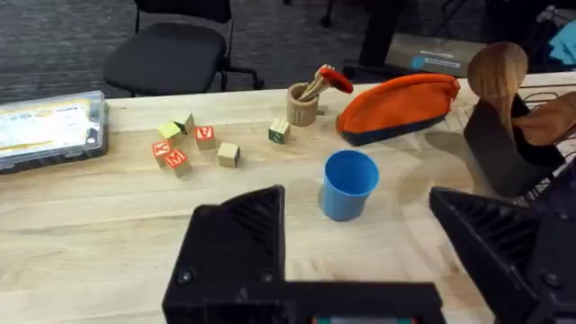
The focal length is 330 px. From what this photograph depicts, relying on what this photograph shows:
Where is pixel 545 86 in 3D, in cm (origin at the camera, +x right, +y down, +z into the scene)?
(56.3, -17.0, 70.7)

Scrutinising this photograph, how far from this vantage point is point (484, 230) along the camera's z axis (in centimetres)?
14.1

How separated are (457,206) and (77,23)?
9.000 ft

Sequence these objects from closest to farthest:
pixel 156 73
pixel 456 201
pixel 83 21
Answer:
1. pixel 456 201
2. pixel 156 73
3. pixel 83 21

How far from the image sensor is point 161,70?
1.309 m

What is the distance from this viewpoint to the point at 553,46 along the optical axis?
1.909 meters

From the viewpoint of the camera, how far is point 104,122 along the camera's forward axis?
1.940 feet

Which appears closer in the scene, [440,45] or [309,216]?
[309,216]

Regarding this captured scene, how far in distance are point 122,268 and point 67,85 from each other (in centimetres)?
188.3

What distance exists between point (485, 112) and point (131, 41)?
139.8 cm

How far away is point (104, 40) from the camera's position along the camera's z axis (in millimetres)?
2145

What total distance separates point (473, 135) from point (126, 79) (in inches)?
48.08

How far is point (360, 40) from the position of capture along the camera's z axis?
2.215 m

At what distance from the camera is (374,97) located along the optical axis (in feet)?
1.829

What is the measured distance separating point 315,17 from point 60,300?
232.8cm

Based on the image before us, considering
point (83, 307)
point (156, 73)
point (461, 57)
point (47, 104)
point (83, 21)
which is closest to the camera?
point (83, 307)

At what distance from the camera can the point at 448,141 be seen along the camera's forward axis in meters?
0.618

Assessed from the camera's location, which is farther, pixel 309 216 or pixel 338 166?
pixel 309 216

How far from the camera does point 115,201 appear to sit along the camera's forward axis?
52.9 cm

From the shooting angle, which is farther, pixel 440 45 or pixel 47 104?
pixel 440 45

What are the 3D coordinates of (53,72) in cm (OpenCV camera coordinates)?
(-139.0, -55.8, 196.4)

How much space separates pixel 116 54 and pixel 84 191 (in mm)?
1034

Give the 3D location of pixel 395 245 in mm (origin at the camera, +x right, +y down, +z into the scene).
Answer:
(168, 122, 501)
